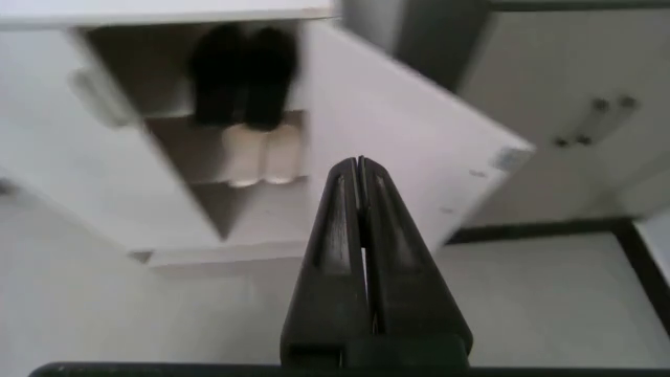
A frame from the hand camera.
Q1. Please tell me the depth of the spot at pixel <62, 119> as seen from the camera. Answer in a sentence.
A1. The spot at pixel <62, 119> appears at a camera distance of 0.498m.

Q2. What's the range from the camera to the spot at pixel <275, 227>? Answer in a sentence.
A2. The scene depth at the spot at pixel <275, 227> is 1.050m.

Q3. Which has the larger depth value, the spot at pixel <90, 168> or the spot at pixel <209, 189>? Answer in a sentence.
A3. Between the spot at pixel <90, 168> and the spot at pixel <209, 189>, the greater distance from the camera belongs to the spot at pixel <209, 189>.

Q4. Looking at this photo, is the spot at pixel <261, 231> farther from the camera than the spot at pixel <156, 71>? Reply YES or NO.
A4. YES

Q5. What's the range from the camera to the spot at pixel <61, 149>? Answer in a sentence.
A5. From the lens, the spot at pixel <61, 149> is about 0.562m away.

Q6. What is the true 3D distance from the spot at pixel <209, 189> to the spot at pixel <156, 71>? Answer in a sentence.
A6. Taking depth into account, the spot at pixel <209, 189> and the spot at pixel <156, 71> are 0.512m apart.

